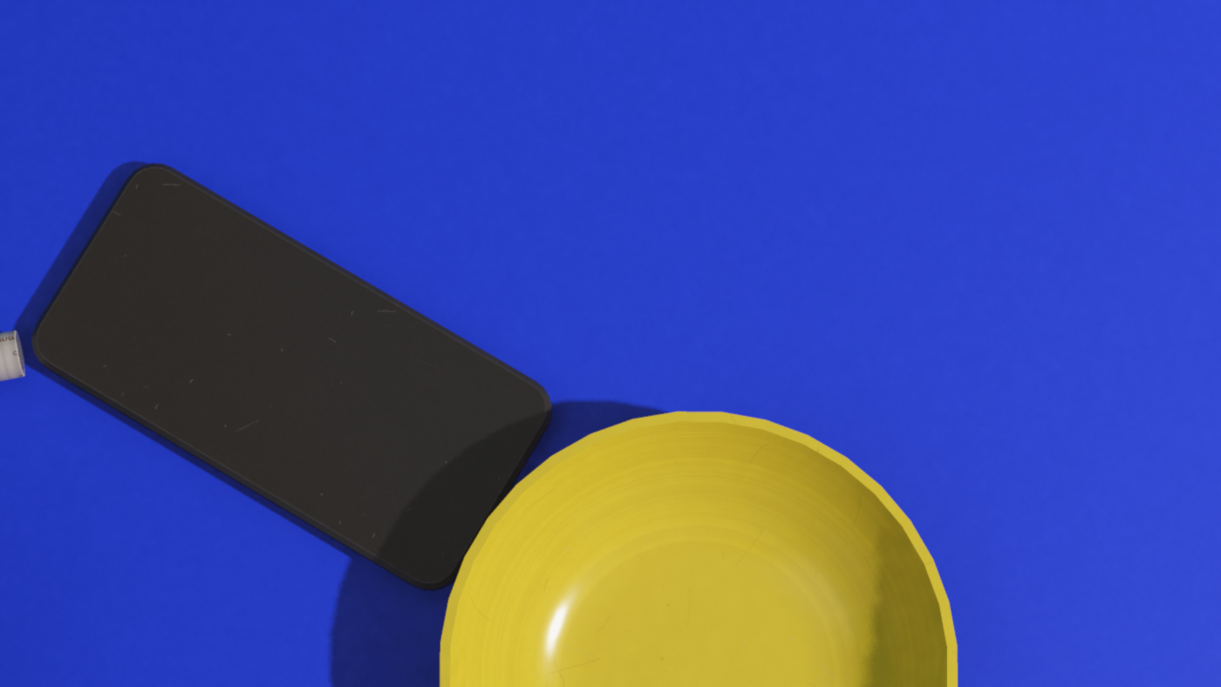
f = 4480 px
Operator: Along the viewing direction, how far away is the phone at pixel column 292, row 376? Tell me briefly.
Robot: Somewhere near 1.35 metres.
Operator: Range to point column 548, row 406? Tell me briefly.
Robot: Looks like 1.35 metres.
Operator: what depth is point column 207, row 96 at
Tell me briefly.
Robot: The depth is 1.38 metres.
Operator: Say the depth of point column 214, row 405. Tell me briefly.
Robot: 1.35 metres.
